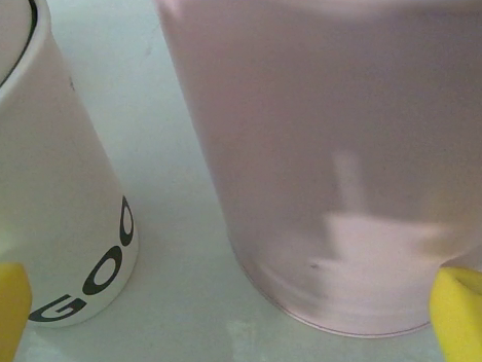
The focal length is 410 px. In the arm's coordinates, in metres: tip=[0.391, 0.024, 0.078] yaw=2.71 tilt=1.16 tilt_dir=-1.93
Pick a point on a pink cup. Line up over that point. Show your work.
Pink cup: at (359, 120)
Going straight down, the gripper lands at: (253, 349)
Gap right in the image ≈ 0.026 m
Gap up in the image ≈ 0.006 m
Image right, in the arm's axes = (cos(yaw), sin(yaw)) = (cos(2.71), sin(2.71)) = (-0.908, 0.418)
Image up, in the arm's axes = (-sin(yaw), cos(yaw)) = (-0.418, -0.908)
Move = gap right × image right + gap up × image up = 0.026 × (-0.908, 0.418) + 0.006 × (-0.418, -0.908) = (-0.026, 0.005) m
Goal = tip + move = (0.391, 0.024) + (-0.026, 0.005) = (0.365, 0.029) m
Length of the move = √((-0.026)² + 0.005²) = 0.026 m
Lined up already (within 0.02 m)? 0.026 ≥ 0.02, so no
